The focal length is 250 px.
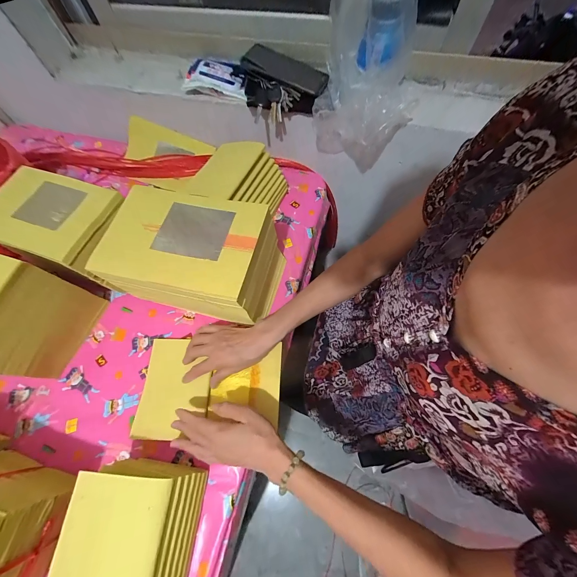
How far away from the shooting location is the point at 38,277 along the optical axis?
395 millimetres

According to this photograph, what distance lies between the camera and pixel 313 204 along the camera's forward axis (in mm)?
587

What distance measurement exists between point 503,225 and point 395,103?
1.188ft

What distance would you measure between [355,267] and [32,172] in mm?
641

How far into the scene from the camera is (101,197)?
45.5 centimetres

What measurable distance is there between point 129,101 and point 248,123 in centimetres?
30.3

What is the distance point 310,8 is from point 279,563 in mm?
1517

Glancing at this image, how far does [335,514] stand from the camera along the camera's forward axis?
289 mm

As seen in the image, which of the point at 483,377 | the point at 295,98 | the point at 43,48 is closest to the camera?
the point at 483,377

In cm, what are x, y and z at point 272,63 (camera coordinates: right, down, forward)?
(-3.4, -48.6, 55.0)

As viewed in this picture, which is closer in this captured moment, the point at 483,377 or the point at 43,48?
the point at 483,377

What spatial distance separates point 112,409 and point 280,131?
628mm

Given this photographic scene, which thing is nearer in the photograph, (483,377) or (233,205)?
(483,377)

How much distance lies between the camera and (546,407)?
0.516ft

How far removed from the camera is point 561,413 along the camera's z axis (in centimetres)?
15.0

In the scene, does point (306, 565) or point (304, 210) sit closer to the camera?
point (304, 210)

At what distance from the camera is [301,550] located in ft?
2.982

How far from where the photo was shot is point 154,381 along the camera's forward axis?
43.9 cm

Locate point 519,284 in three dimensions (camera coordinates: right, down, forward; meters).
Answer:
(0.147, -0.002, 0.162)

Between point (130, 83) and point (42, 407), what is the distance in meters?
0.756

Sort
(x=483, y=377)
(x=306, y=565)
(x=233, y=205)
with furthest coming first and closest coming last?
(x=306, y=565)
(x=233, y=205)
(x=483, y=377)

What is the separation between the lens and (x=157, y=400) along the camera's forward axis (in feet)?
1.399

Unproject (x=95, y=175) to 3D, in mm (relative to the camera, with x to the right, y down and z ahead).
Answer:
(-529, -311, 698)
